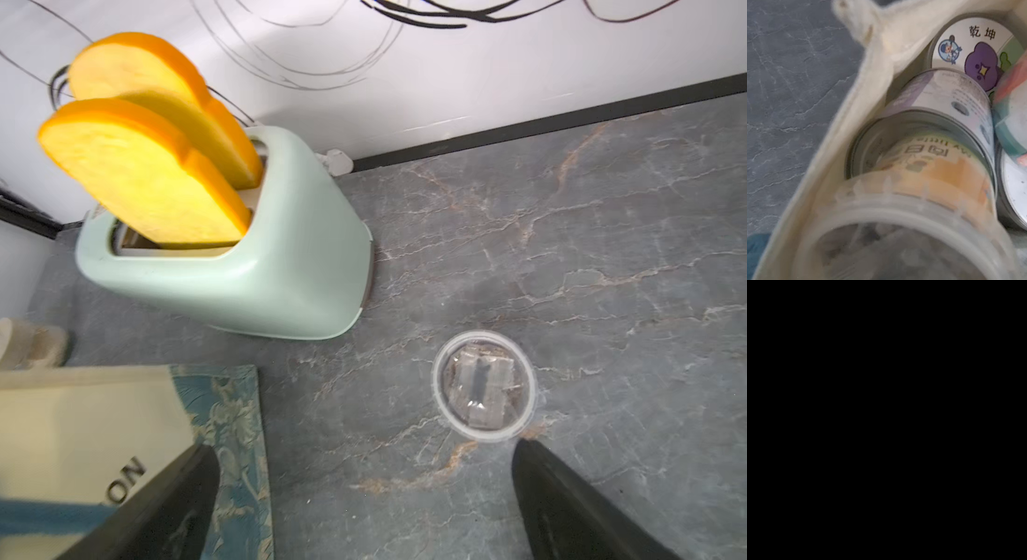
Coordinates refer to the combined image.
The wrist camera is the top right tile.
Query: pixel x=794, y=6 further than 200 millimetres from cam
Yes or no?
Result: Yes
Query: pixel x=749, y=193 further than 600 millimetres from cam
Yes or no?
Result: No
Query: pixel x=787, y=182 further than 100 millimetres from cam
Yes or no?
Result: Yes
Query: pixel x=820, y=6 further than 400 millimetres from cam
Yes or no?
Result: No
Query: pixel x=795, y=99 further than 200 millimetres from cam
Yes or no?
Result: Yes
